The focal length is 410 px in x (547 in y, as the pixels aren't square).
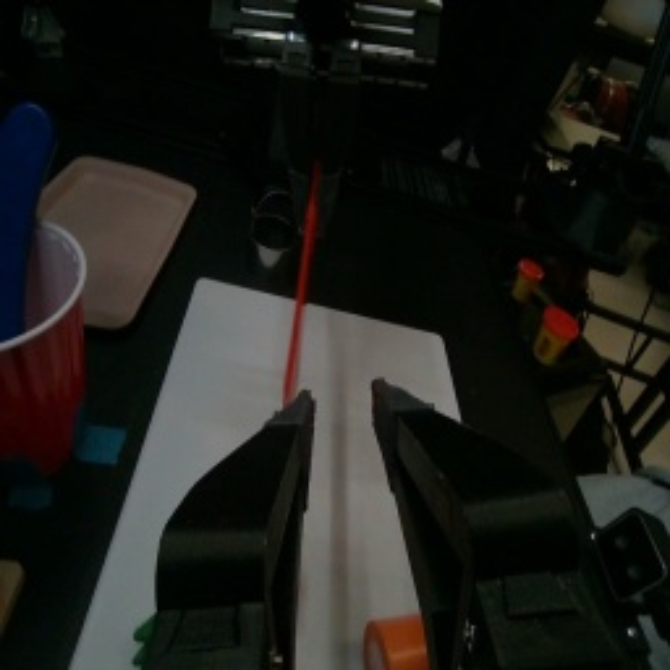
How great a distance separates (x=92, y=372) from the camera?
0.335m

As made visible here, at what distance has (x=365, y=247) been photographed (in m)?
0.540

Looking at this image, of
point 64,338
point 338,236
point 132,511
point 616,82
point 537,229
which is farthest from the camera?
point 616,82

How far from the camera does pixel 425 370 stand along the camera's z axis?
16.89 inches

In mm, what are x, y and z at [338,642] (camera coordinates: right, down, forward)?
(3, 148, 265)

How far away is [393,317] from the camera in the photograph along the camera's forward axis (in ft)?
1.540

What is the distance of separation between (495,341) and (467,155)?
367 millimetres

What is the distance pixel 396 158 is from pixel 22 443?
0.644m

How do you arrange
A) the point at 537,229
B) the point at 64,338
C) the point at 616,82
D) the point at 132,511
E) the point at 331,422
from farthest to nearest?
1. the point at 616,82
2. the point at 537,229
3. the point at 331,422
4. the point at 132,511
5. the point at 64,338

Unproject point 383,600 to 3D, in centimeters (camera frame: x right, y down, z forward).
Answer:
(3.4, 13.8, 28.7)

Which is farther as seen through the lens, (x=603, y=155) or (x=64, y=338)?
(x=603, y=155)

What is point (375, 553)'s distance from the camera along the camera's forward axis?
12.02 inches

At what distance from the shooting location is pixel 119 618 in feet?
0.794

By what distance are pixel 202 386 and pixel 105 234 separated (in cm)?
18.8

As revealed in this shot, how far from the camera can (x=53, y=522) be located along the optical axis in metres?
0.265

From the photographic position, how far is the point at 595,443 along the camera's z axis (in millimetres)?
1383

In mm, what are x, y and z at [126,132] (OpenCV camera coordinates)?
(-291, -218, 571)

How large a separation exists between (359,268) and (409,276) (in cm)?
6.7

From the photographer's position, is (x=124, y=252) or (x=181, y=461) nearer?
(x=181, y=461)

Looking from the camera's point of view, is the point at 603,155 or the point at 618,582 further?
the point at 603,155

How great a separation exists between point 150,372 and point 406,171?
0.517 meters

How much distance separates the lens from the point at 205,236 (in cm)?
47.6

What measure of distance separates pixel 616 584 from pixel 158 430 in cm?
36.3
